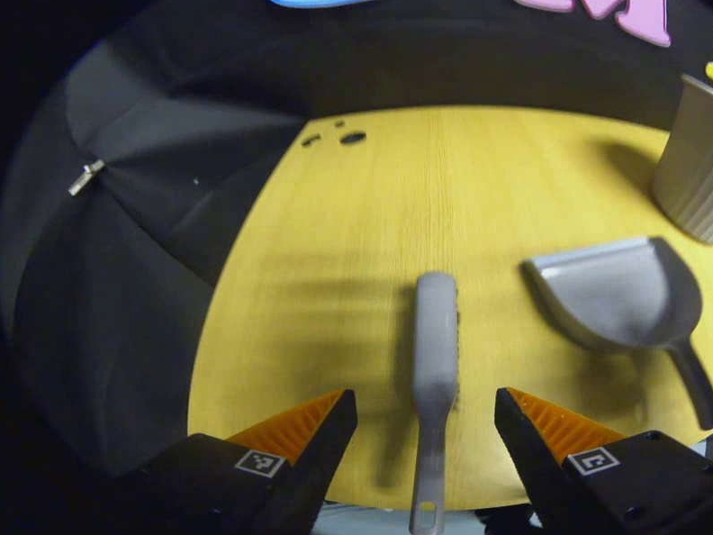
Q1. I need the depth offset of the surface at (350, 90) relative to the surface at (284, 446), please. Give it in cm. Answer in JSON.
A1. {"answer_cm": 33.8}

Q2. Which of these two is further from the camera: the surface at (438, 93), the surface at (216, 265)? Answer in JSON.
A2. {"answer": "surface at (216, 265)"}

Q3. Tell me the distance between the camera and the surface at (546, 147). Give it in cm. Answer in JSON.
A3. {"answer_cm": 32.6}

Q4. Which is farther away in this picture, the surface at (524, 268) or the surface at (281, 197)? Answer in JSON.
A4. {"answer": "surface at (281, 197)"}

